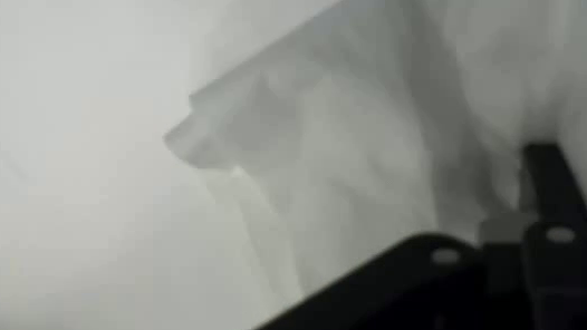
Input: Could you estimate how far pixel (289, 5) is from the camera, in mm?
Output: 173 mm
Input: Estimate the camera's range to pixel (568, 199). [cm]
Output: 13.8 cm
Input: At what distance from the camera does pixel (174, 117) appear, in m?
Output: 0.185 m
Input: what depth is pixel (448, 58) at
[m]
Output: 0.164 m
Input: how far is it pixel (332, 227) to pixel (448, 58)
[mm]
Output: 45 mm
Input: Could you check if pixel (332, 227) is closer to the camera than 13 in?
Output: yes
